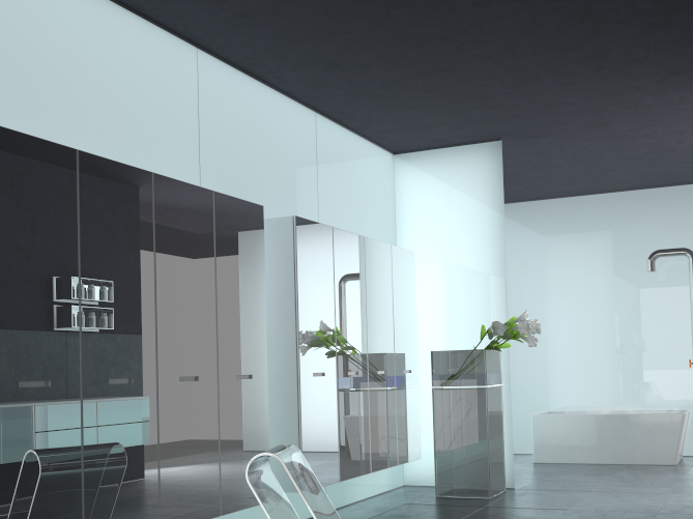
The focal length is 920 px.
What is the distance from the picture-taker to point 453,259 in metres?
10.2

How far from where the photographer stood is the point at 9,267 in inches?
180

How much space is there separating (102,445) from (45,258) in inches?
43.1

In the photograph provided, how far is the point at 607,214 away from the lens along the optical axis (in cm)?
1334

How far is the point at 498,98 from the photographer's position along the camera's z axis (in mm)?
8645

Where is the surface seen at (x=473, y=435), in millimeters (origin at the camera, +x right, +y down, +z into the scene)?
(1277, 1763, 9102)

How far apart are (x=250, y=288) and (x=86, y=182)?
182cm

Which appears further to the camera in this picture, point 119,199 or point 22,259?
point 119,199

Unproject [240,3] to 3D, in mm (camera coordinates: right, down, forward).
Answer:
(-708, -1705, 6294)

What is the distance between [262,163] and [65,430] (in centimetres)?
355

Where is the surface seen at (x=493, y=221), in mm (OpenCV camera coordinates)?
(1601, -412, 10068)

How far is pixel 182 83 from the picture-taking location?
683 centimetres

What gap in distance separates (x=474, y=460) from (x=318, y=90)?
3.90 meters

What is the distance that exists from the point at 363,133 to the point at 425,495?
3.82 meters

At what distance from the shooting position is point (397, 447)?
9.04 meters

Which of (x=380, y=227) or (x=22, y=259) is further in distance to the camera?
(x=380, y=227)

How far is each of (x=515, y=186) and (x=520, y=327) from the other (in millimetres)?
4171

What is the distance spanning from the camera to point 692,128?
9.96 meters

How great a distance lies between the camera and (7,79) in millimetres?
5228

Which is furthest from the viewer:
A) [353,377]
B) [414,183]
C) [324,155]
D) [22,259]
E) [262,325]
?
[414,183]

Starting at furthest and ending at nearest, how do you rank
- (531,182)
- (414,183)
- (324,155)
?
1. (531,182)
2. (414,183)
3. (324,155)

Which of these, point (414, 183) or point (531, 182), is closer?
point (414, 183)

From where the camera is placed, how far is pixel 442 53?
24.2 feet
